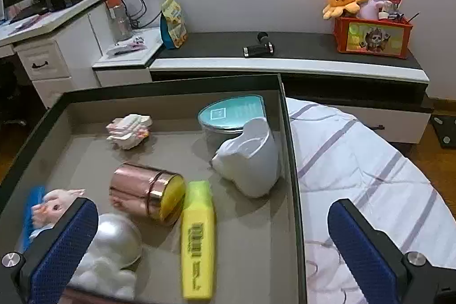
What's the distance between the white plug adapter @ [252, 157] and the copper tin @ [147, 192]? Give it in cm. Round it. I'd say 9 centimeters.
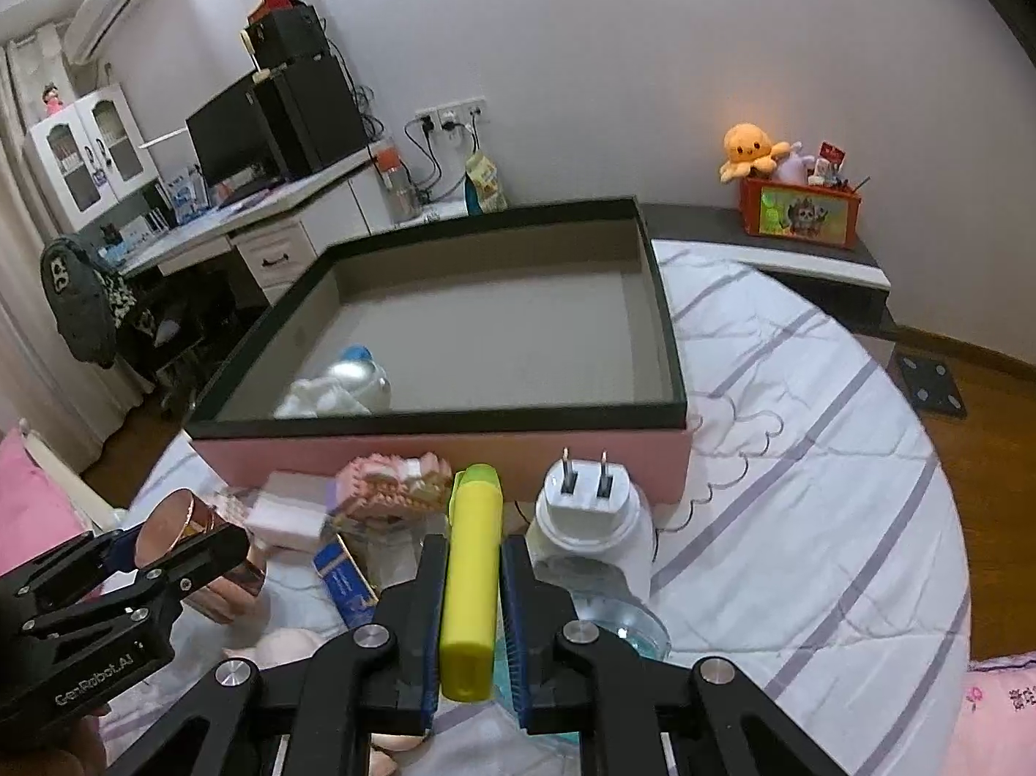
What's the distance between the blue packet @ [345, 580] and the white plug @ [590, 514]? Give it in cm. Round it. I'd say 12 centimeters.
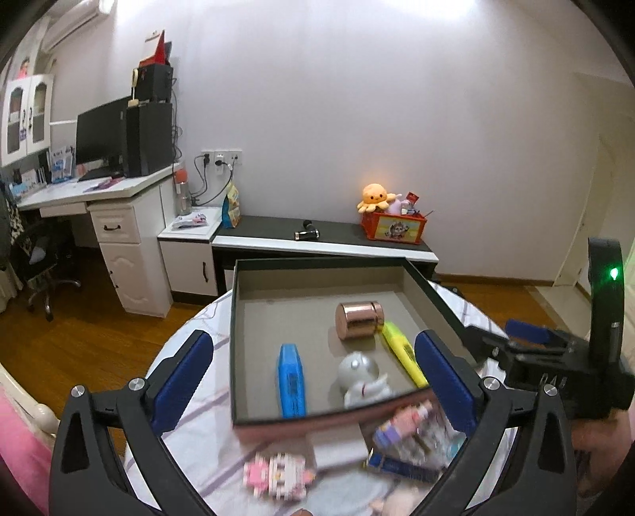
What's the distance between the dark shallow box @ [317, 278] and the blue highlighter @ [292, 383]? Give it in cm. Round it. I'd say 18 centimeters.
